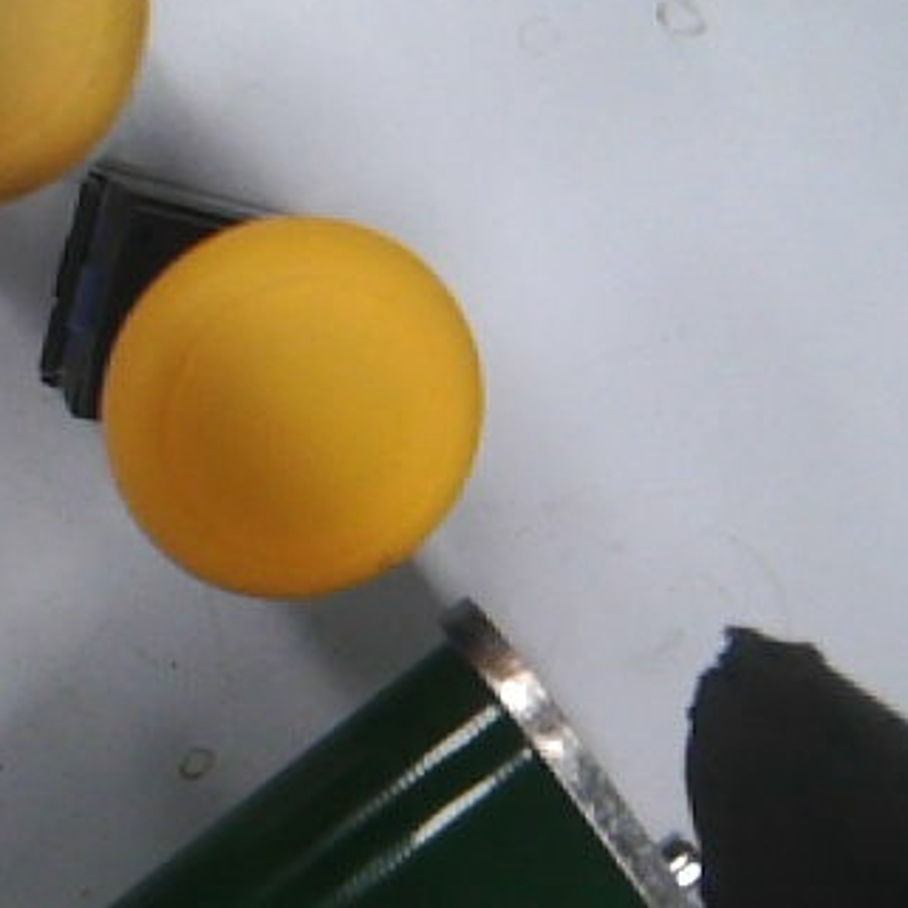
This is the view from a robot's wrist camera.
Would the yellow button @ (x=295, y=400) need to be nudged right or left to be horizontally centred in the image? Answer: right
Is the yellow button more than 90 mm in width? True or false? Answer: false
